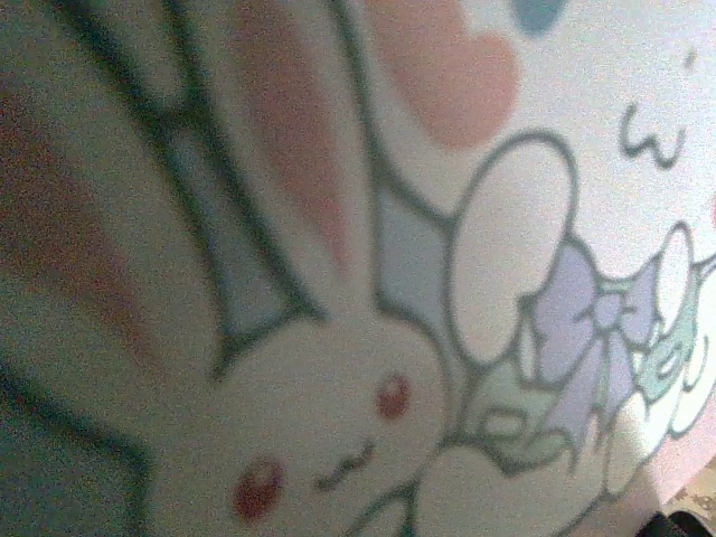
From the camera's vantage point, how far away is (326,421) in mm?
29
